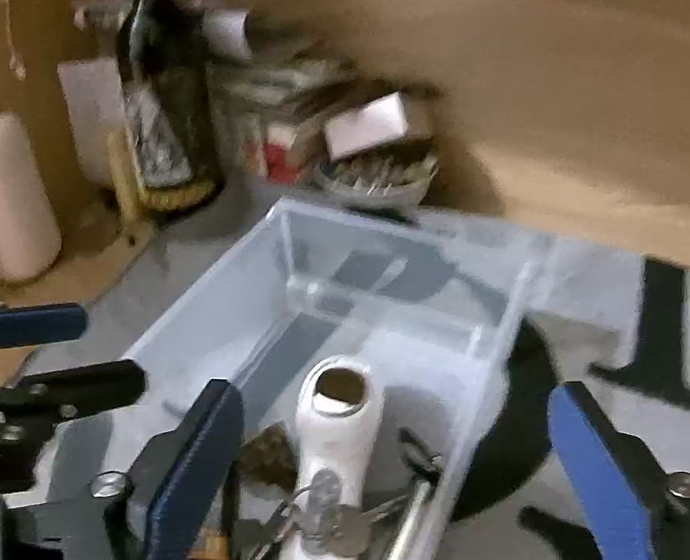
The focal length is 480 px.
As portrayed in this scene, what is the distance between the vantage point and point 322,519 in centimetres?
19.4

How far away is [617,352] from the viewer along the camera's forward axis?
0.278 metres

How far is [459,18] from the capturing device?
0.355 m

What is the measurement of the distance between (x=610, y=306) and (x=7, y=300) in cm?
52.5

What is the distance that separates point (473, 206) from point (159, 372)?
0.335 m

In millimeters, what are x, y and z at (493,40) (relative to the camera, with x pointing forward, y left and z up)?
(351, -122, 203)

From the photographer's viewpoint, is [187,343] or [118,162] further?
[118,162]

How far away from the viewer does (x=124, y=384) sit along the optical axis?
164 millimetres

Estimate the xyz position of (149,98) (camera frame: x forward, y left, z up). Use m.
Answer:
(0.320, 0.150, 0.134)

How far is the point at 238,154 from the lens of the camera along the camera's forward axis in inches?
16.55

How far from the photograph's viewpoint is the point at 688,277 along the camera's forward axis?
12.36 inches

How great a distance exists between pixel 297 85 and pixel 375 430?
27.1 cm

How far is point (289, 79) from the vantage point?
0.363 meters

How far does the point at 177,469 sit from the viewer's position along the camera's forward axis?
0.081 metres

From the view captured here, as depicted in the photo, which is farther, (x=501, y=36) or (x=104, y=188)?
(x=104, y=188)

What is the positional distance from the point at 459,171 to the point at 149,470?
0.413 metres

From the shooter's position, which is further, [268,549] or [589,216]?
[589,216]

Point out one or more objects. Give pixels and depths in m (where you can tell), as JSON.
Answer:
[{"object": "shiny metal rod", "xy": [398, 559]}, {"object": "tall dark glass bottle", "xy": [160, 81]}, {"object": "pale pink mug", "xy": [5, 196], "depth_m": 0.344}, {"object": "clear plastic storage box", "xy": [406, 249]}]
